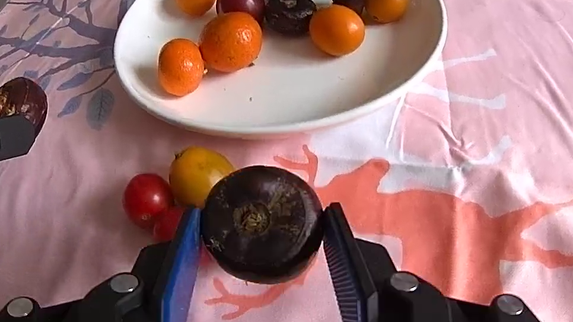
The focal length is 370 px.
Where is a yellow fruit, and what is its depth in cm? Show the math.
Position in the image: (200, 174)
Opposite edges: (174, 197), (214, 150)
Size in pixels = √((214 - 174)² + (197 - 150)²) = 62 px
True size ≈ 3.3 cm
Distance from the camera = focal length × true size / size in pixels = 370 × 3.3 / 62 = 19.7 cm
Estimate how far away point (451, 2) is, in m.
0.285
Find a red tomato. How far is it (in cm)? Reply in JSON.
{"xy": [146, 200], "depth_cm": 18.6}
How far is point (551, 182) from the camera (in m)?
0.170
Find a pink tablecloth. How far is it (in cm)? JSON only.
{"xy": [538, 91], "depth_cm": 20.9}
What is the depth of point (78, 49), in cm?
33.6
